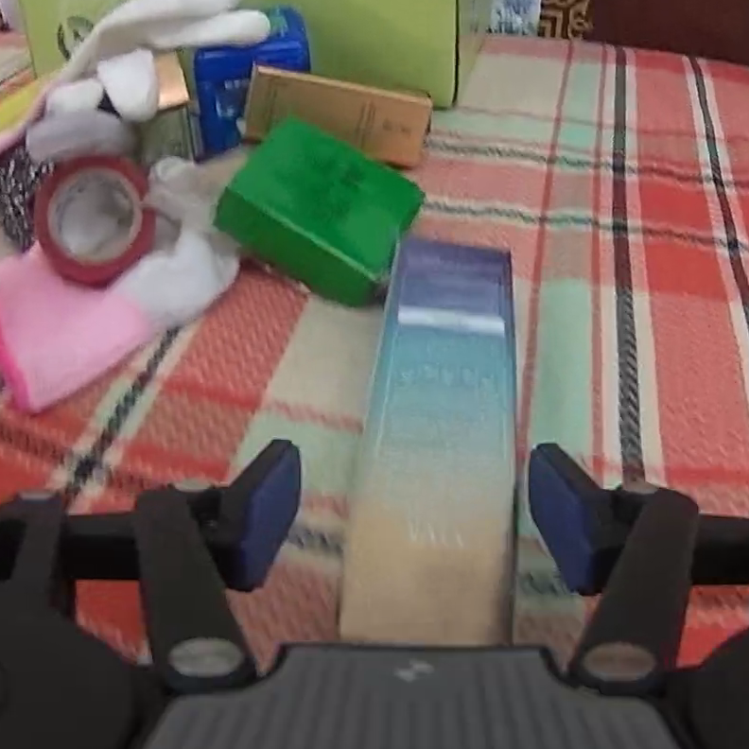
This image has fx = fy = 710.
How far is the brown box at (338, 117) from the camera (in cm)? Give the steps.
Real size: about 7.9 cm
Opposite edges: (248, 101), (425, 134)
Apparent size = sqrt((425 - 248)^2 + (134 - 101)^2) = 180 px
Depth = focal length * real size / apparent size = 710 * 7.9 / 180 = 31.2 cm
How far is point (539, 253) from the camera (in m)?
0.272
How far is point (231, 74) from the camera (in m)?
0.301
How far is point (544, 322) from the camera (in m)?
0.242
